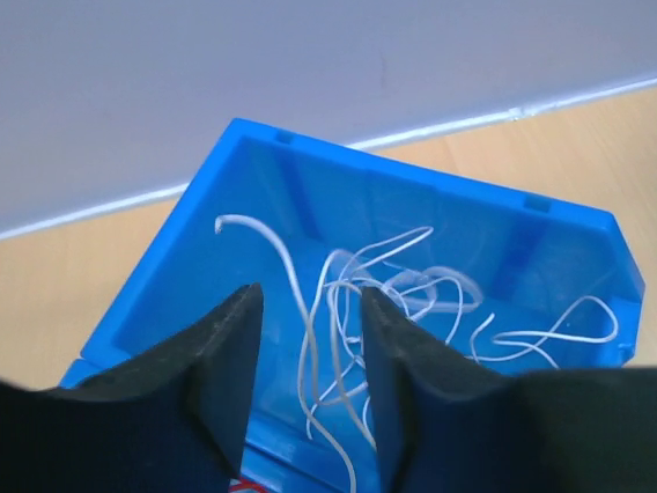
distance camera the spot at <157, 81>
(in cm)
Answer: 30 centimeters
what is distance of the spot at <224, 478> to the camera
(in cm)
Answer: 10 centimeters
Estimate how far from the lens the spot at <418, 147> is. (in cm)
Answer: 37 centimeters
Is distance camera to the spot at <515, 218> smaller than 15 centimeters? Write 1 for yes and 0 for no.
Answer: 0
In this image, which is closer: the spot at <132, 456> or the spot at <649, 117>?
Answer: the spot at <132, 456>
